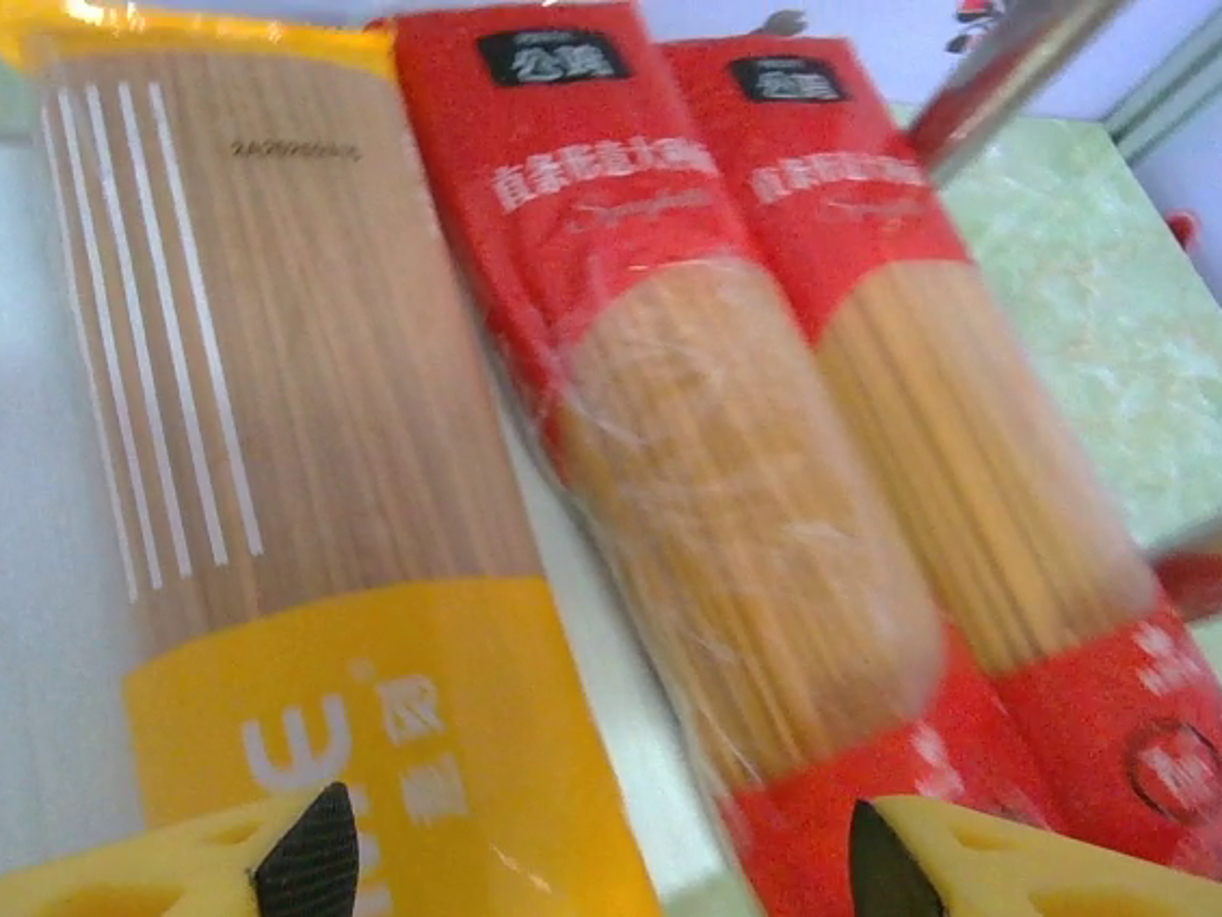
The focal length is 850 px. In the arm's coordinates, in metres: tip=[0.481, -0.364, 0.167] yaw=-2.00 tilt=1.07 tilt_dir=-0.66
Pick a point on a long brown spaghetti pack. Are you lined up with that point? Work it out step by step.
Long brown spaghetti pack: at (822, 682)
Where the gripper would land, going straight down: (489, 842)
Error right in the picture ≈ 0.061 m
Error up in the picture ≈ 0.031 m
Picture right, in the arm's axes = (cos(yaw), sin(yaw)) = (cos(-2.00), sin(-2.00)) = (-0.416, -0.909)
Picture up, in the arm's axes = (-sin(yaw), cos(yaw)) = (0.909, -0.416)
Move = error right × picture right + error up × picture up = 0.061 × (-0.416, -0.909) + 0.031 × (0.909, -0.416) = (0.003, -0.068) m
New position = tip + move = (0.481, -0.364) + (0.003, -0.068) = (0.484, -0.432) m
Length of the move = √(0.003² + (-0.068)²) = 0.068 m
Lined up (within 0.02 m)? 0.068 ≥ 0.02, so no
